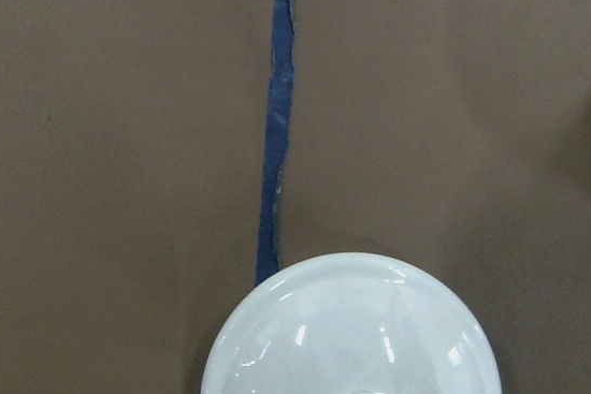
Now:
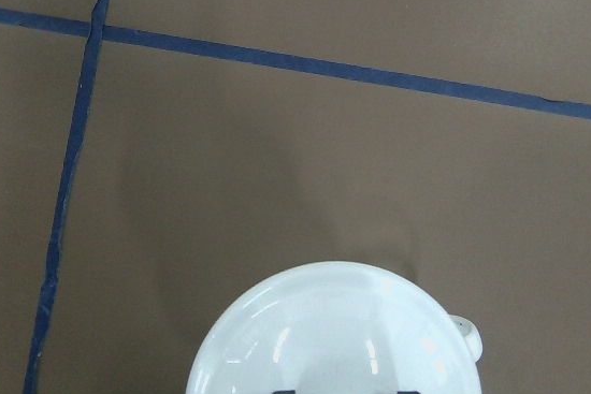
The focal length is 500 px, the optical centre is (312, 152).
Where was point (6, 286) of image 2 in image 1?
[212, 84]
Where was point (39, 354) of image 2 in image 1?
[277, 191]
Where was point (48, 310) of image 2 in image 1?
[285, 118]
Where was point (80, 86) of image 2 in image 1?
out of view
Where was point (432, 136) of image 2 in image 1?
out of view
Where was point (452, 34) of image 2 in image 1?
out of view
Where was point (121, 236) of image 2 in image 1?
out of view
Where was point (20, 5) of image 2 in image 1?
out of view
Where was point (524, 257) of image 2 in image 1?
out of view
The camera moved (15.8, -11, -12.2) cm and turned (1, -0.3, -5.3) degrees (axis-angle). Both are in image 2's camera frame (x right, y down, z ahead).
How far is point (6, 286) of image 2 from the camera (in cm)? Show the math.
In image 1: (212, 84)
Lens distortion: small
Without the rotation = (212, 84) rotated by (-1, 0.3, 5.3) degrees = (221, 84)
Parallax in x = 221 - 6 = 215 px
Pixels from centre = 221 - 312 = -91 px
Depth = (focal length · move right - pixels from centre · move ahead) / parallax = (500 · 15.8 - (-91) · (-12.2)) / 215 = (7900 - 1110.2) / 215 = 6789.8 / 215 = 31.6 cm
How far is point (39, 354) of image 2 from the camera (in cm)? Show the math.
In image 1: (277, 191)
Lens distortion: small
Without the rotation = (277, 191) rotated by (-1, 0.3, 5.3) degrees = (276, 196)
Parallax in x = 276 - 39 = 237 px
Pixels from centre = 276 - 312 = -36 px
Depth = (focal length · move right - pixels from centre · move ahead) / parallax = (500 · 15.8 - (-36) · (-12.2)) / 237 = (7900 - 439.2) / 237 = 7460.8 / 237 = 31.5 cm
